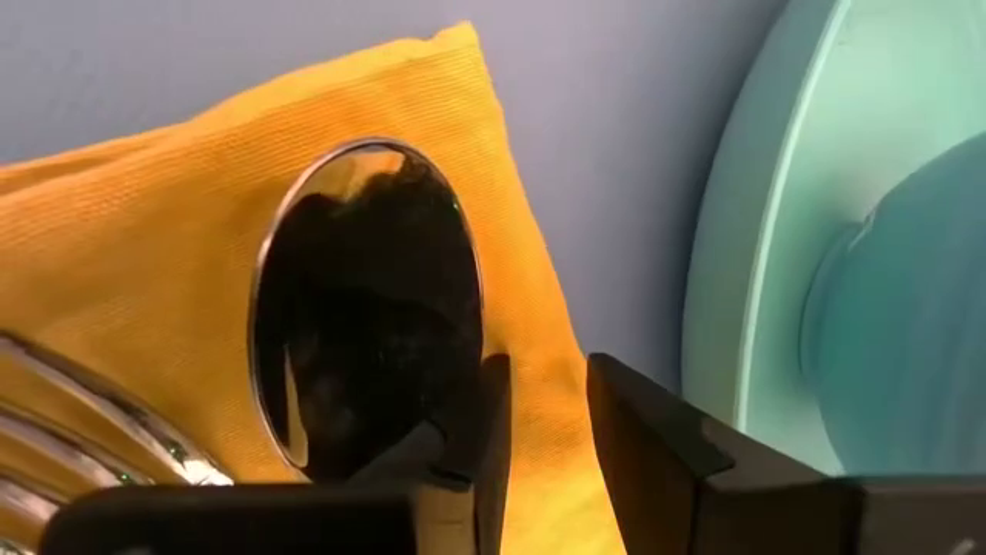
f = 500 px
Operator: If objects in the photo were listed from top to bottom, which of the fork at (70, 452) or the spoon at (370, 309) would come later?
Robot: the fork
Operator: Coming at the spoon at (370, 309) from the side opposite the fork at (70, 452): is that the right or left in the camera image?
Robot: right
Operator: A robot computes the horizontal offset from the fork at (70, 452) to the spoon at (370, 309) in image pixels, with x increasing rightward. Is that offset negative or positive?
Robot: positive
Operator: In pixel coordinates with the origin at the top-left and y increasing downward, which has the larger y value: the fork at (70, 452) or the spoon at (370, 309)?
Robot: the fork
